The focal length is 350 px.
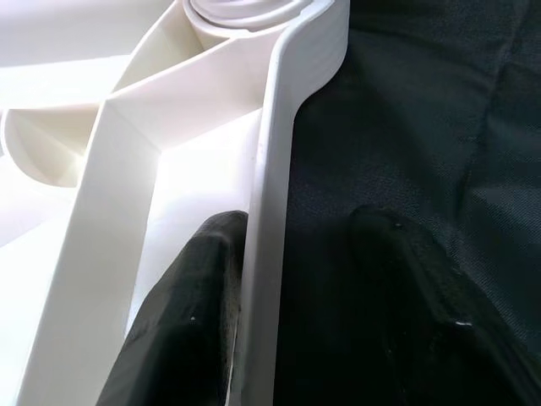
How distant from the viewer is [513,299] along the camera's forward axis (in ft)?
0.282

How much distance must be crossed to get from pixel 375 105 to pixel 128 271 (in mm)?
106

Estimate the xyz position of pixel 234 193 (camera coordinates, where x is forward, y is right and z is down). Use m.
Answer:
(0.125, -0.014, -0.003)

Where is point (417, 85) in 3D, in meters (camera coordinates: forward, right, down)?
(0.122, 0.051, -0.041)

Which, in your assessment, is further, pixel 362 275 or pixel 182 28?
pixel 182 28

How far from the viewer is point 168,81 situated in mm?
115

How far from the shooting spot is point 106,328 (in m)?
0.108

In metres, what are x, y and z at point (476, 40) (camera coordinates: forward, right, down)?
(0.123, 0.073, -0.058)

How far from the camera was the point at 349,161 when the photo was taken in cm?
11.5

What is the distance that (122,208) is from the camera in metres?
0.124

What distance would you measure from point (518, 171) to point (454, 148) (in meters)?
0.019

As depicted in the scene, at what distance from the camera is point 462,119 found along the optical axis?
0.112 m

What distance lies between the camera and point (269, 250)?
86 millimetres

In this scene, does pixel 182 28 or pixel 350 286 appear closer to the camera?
pixel 350 286

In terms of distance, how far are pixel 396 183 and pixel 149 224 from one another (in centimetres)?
9.3

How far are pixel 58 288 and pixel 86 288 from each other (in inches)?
0.44

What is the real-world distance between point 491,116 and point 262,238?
87mm

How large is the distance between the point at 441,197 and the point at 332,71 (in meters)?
0.056

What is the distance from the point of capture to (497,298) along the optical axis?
0.087 m

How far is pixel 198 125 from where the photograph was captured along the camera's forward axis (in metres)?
0.139
